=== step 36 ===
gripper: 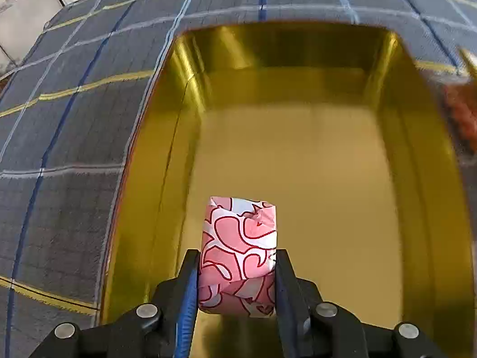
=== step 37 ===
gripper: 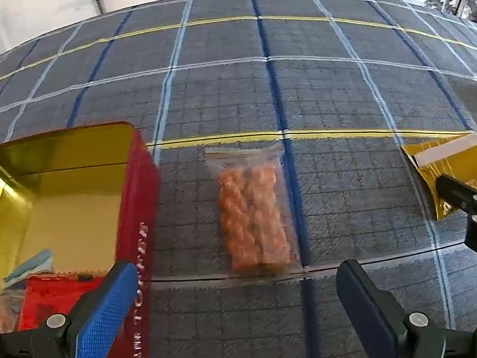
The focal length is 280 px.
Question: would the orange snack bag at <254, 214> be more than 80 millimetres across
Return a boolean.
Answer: False

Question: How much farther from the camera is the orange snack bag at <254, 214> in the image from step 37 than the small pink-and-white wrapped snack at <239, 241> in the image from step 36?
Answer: 56 millimetres.

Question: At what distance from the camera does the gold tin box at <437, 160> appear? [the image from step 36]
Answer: About 132 millimetres.

